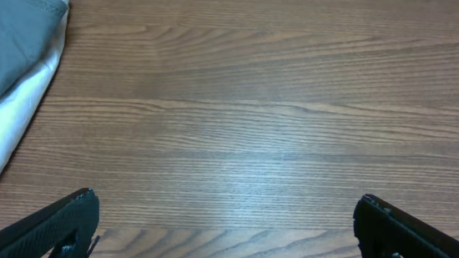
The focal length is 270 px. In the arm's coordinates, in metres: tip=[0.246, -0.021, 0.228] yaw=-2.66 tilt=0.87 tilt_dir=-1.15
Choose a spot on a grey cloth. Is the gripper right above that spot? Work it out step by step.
Grey cloth: at (12, 10)
Where the gripper would land: (212, 219)
Error right in the picture ≈ -0.241 m
Error up in the picture ≈ 0.219 m
Picture right, in the arm's axes = (cos(yaw), sin(yaw)) = (cos(-2.66), sin(-2.66)) = (-0.886, -0.463)
Picture up, in the arm's axes = (-sin(yaw), cos(yaw)) = (0.463, -0.886)
Move = error right × picture right + error up × picture up = -0.241 × (-0.886, -0.463) + 0.219 × (0.463, -0.886) = (0.315, -0.082) m
Target = tip + move = (0.246, -0.021) + (0.315, -0.082) = (0.561, -0.103) m
Distance to move = √(0.315² + (-0.082)²) = 0.325 m
Lined up (within 0.02 m)? 0.325 ≥ 0.02, so no
